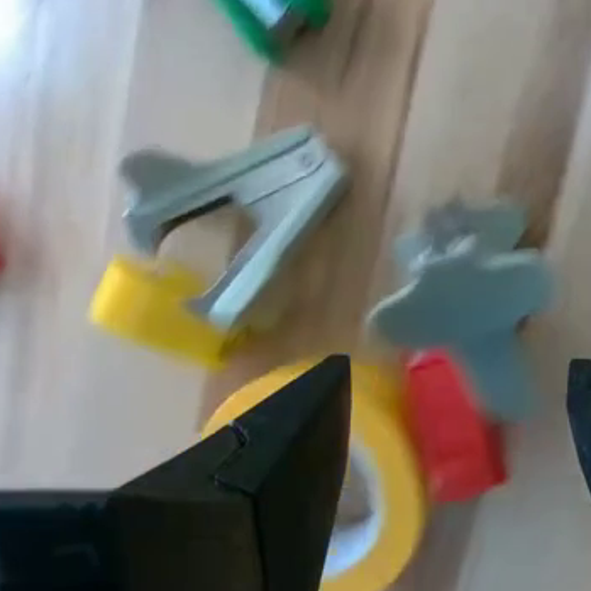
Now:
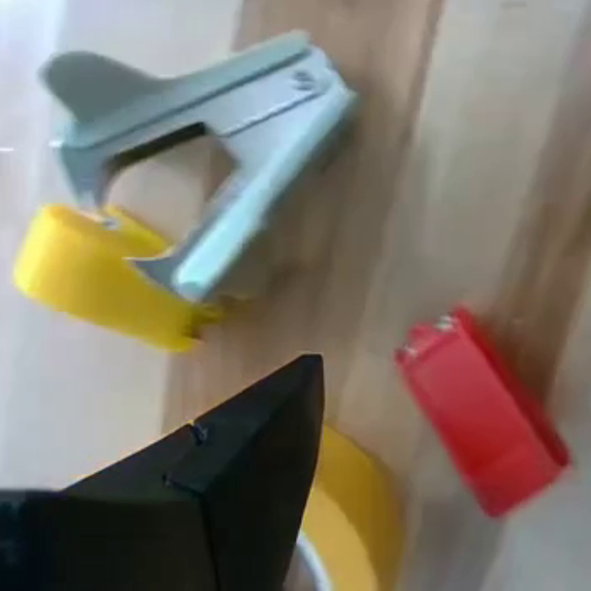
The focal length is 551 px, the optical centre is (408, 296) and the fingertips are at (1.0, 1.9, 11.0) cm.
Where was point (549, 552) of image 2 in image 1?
[511, 538]
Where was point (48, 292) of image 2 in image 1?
[115, 325]
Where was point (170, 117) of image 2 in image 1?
[206, 192]
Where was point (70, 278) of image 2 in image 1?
[132, 314]
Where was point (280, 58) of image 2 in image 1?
[288, 145]
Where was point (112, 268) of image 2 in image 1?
[162, 306]
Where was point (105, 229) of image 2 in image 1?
[157, 276]
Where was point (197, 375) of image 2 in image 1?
[226, 388]
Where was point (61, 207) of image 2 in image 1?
[125, 261]
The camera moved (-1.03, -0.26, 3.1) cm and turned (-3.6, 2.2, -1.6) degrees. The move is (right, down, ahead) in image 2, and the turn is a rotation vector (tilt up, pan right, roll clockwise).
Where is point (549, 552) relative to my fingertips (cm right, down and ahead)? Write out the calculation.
In image 1: (511, 538)
Lens distortion: small
Without the rotation = (511, 538) rotated by (3.6, -2.2, 1.6) degrees = (481, 499)
Disparity in x = 481 − 549 = -68 px
Pixels from centre = 481 − 408 = 73 px
Depth = (focal length × move right − pixels from centre × move ahead) ÷ disparity = (551 × (-1.03) − 73 × 3.1) ÷ (-68) = (-567.53 − 226.3) ÷ (-68) = -793.83 ÷ (-68) = 11.7 cm
Right of the camera = (x − centre x) × depth ÷ focal length = (549 − 408) × 11.7 ÷ 551 = 3.0 cm
Down from the camera = (y − centre y) × depth ÷ focal length = (552 − 296) × 11.7 ÷ 551 = 5.4 cm
Offset = (right, down, depth) − fingertips = (3.0, 5.4, 11.7) − (1.0, 1.9, 11.0) = (2.0, 3.5, 0.7) cm
Between the fingers? no
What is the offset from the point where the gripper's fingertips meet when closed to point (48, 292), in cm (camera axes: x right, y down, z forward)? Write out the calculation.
In image 1: (115, 325)
Lens distortion: small
Without the rotation = (115, 325) rotated by (3.6, -2.2, 1.6) degrees = (87, 282)
Disparity in x = 87 − 48 = 39 px
Pixels from centre = 87 − 408 = -321 px
Depth = (focal length × move right − pixels from centre × move ahead) ÷ disparity = (551 × (-1.03) − (-321) × 3.1) ÷ 39 = (-567.53 − (-995.1)) ÷ 39 = 427.57 ÷ 39 = 11.0 cm
Right of the camera = (x − centre x) × depth ÷ focal length = (48 − 408) × 11.0 ÷ 551 = -7.2 cm
Down from the camera = (y − centre y) × depth ÷ focal length = (292 − 296) × 11.0 ÷ 551 = -0.1 cm
Offset = (right, down, depth) − fingertips = (-7.2, -0.1, 11.0) − (1.0, 1.9, 11.0) = (-8.2, -2.0, 0.0) cm
Between the fingers? no
